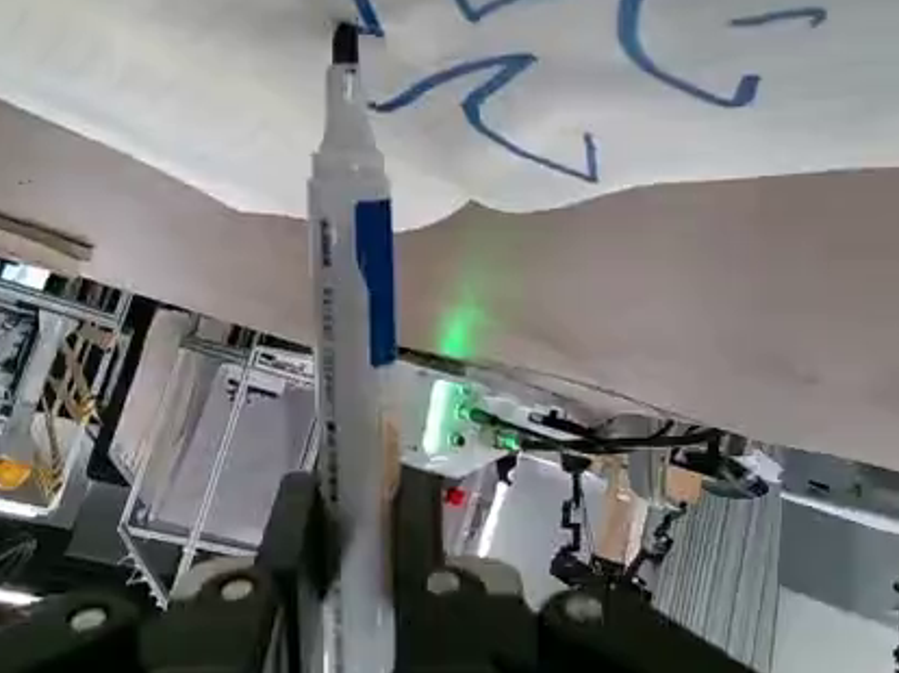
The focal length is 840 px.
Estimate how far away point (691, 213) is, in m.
0.215
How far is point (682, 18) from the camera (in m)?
0.116
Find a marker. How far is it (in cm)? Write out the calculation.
Position in the image: (350, 192)
Opposite edges: (318, 376), (383, 374)
Size in the image = √((383 - 318)² + (376 - 374)²) = 65 px
True size ≈ 1.0 cm
Depth = focal length × true size / size in the image = 840 × 1.0 / 65 = 12.9 cm
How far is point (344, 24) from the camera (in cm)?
14.3
